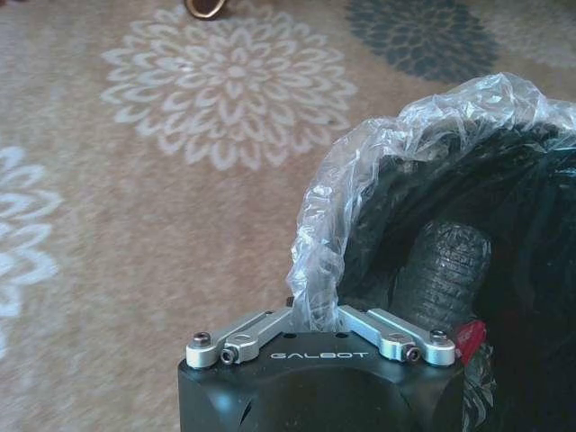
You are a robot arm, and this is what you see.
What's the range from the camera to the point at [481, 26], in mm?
882
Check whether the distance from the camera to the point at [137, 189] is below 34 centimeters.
no
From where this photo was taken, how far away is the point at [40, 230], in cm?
46.1
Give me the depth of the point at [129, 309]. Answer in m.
0.435
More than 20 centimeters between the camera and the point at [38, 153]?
yes
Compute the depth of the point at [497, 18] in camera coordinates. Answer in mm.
913
